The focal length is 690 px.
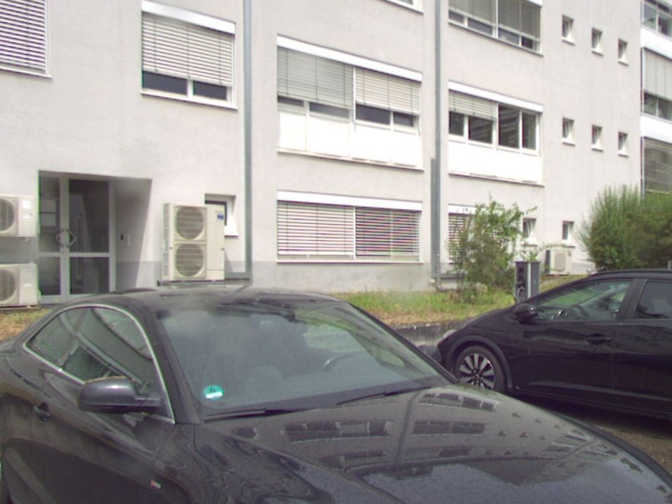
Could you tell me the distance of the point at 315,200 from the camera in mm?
14662

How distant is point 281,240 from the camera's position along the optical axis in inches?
559

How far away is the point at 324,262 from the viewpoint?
1474cm

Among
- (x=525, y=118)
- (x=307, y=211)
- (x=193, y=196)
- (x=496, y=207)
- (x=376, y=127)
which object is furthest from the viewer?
(x=525, y=118)

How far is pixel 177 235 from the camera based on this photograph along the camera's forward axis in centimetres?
1197

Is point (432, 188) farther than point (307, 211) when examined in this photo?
Yes

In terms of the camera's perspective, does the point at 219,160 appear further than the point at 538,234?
No

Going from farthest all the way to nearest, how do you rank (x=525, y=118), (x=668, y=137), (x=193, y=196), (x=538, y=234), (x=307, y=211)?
(x=668, y=137) > (x=525, y=118) > (x=538, y=234) > (x=307, y=211) > (x=193, y=196)

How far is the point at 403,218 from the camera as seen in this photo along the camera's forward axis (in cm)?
2012

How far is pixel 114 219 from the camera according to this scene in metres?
13.6

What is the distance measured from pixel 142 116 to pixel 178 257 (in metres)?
2.49

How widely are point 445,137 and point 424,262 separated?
313 cm

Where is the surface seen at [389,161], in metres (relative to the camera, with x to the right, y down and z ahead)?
(1.28, -2.07, 16.31)

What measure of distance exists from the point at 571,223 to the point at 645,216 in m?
5.75

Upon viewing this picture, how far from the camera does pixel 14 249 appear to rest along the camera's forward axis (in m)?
10.9

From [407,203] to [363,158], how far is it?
1.56 metres

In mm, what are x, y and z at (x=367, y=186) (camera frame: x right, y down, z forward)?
(727, -1434, 15595)

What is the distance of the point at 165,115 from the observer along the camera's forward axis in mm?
12534

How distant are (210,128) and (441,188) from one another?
6.47 meters

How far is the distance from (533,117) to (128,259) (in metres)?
12.9

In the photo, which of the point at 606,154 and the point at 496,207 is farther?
the point at 606,154

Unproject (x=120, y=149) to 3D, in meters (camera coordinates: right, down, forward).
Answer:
(-3.66, -1.69, 11.97)

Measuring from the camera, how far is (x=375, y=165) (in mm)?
15806
